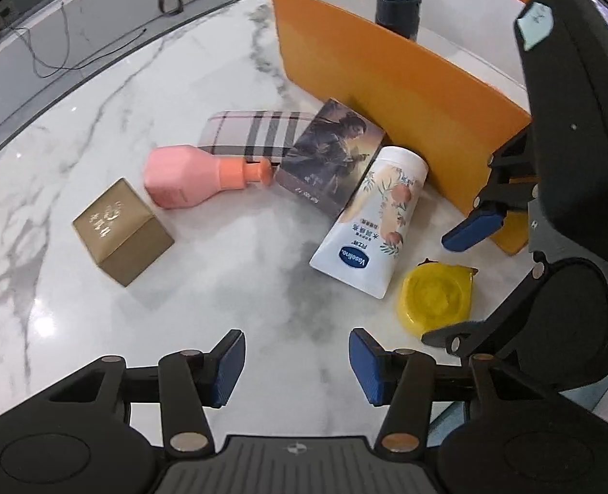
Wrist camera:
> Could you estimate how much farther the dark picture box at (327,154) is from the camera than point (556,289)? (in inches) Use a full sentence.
How much farther the dark picture box at (327,154) is than point (556,289) from the camera: 6.2 inches.
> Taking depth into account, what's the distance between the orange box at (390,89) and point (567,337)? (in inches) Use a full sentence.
The orange box at (390,89) and point (567,337) are 8.4 inches apart.
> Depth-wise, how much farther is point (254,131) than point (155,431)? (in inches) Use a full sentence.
Taking point (155,431) as the reference, point (254,131) is farther away by 3.4 inches.
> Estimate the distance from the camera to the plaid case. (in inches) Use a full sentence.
The distance between the camera and the plaid case comes out to 11.8 inches.
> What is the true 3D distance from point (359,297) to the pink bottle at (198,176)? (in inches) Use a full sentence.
Taking depth into account, point (359,297) and the pink bottle at (198,176) are 6.0 inches apart.
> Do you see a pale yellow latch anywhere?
No.
